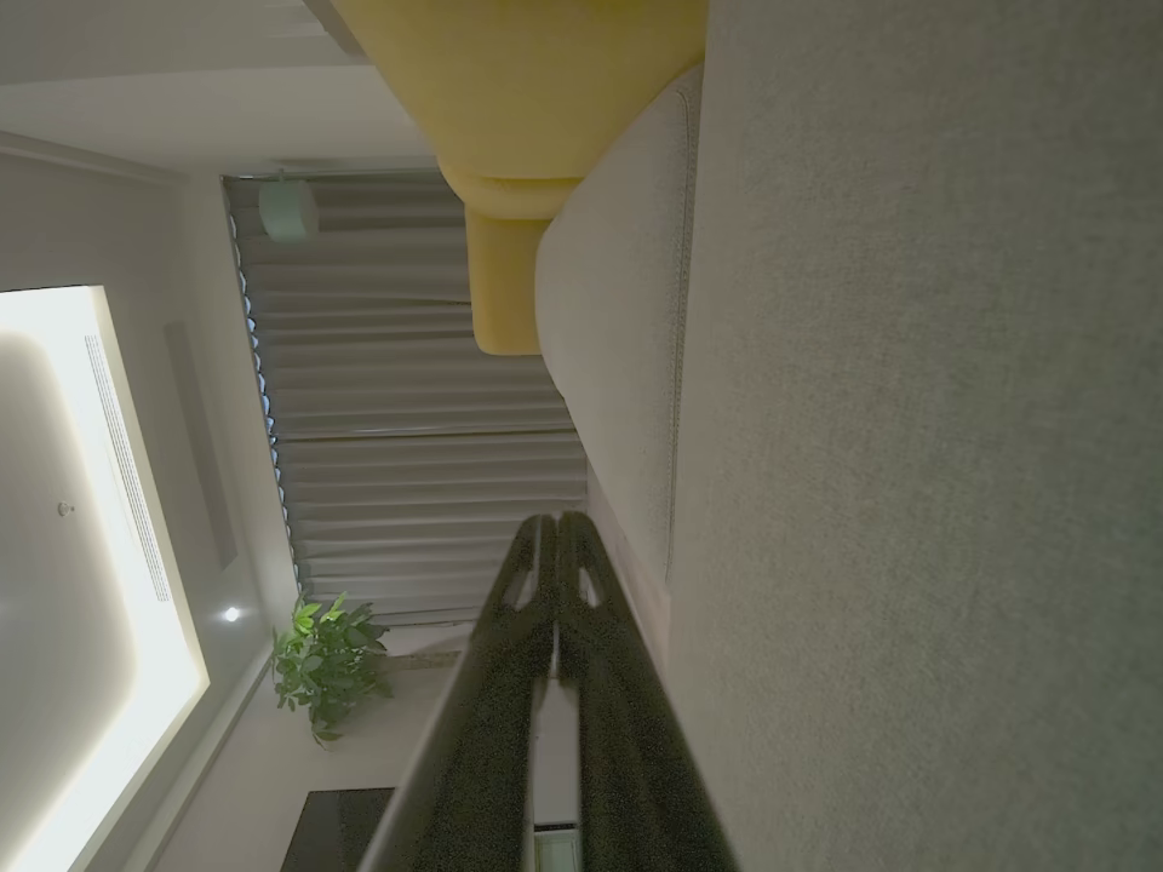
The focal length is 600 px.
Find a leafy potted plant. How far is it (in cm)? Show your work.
Location: (326, 660)
Edge pixels: (324, 604), (337, 735)
Span in the image = sqrt((337 - 324)**2 + (735 - 604)**2) = 132 px
True span ~ 75.5 cm
Depth = focal length * true span / span in the image = 600 * 75.5 / 132 = 343.2 cm
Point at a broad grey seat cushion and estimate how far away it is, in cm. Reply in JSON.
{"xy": [985, 483], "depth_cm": 14.3}
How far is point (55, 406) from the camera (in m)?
2.49
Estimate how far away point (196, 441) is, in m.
3.49
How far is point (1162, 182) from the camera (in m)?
0.10
